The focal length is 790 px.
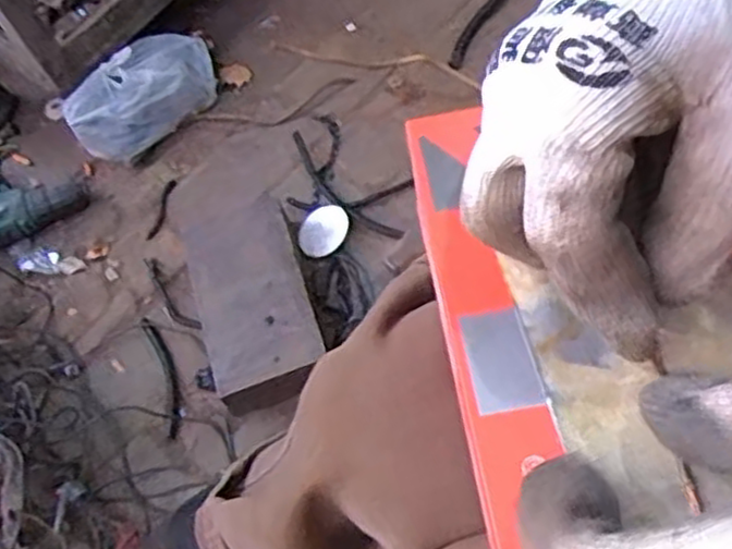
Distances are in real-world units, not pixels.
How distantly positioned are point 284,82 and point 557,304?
33.48 inches

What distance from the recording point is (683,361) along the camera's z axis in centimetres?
23.6

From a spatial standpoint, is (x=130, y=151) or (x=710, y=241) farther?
(x=130, y=151)

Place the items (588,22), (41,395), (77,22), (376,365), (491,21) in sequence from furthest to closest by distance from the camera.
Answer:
(491,21) → (77,22) → (41,395) → (376,365) → (588,22)

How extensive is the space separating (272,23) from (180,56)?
6.92 inches

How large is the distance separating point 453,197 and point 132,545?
2.023ft

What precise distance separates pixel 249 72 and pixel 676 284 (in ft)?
2.99

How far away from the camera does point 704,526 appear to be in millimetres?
166

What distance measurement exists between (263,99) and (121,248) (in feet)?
0.88

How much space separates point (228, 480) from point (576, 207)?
0.50 metres

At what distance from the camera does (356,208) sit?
92.5cm

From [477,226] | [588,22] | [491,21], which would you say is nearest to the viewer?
[588,22]

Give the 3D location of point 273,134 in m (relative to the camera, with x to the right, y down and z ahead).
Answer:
(-0.116, -0.177, 1.000)

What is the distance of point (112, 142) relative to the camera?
3.156 feet

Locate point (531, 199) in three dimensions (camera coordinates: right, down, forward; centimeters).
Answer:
(4.5, -2.0, 21.3)

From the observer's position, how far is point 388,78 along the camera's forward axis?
1022mm

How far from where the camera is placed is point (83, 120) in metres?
0.95

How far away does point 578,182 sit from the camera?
203 millimetres

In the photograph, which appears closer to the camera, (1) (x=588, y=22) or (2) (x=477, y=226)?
(1) (x=588, y=22)

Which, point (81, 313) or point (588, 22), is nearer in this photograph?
point (588, 22)

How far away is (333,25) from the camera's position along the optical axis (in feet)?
3.58

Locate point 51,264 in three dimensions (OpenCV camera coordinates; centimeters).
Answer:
(-37.4, -1.2, 94.8)

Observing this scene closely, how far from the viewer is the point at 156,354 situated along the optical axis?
872mm
